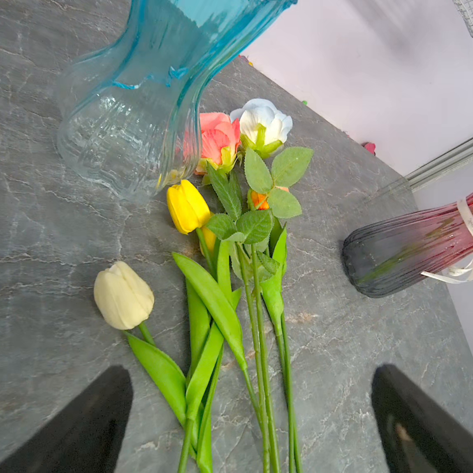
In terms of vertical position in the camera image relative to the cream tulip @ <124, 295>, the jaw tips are further down.
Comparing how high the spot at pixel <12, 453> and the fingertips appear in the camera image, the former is lower.
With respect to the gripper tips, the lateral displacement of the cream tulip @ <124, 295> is 85 mm to the left.
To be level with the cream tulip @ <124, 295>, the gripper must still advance 87 mm.
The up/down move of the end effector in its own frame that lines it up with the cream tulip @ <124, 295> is 40 mm down.
